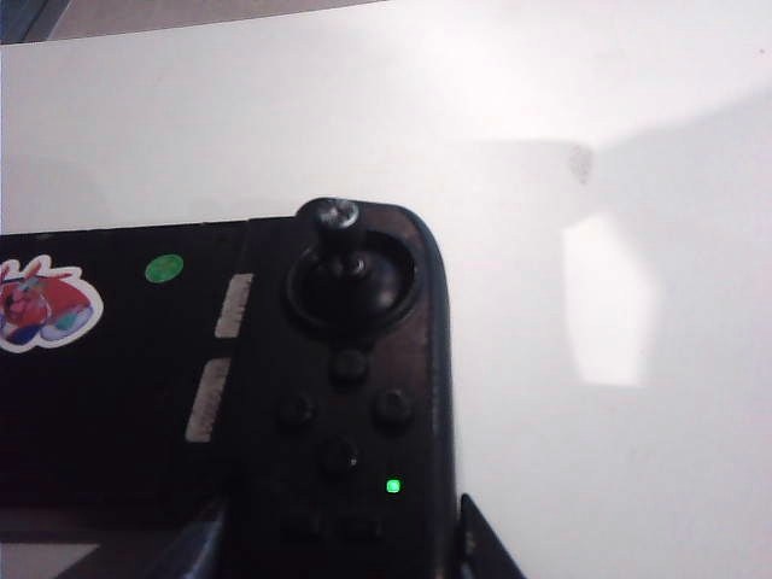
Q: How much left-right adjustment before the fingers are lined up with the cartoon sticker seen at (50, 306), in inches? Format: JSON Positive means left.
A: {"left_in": 3.1}
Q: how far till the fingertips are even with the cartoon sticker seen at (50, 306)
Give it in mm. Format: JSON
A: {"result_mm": 54}
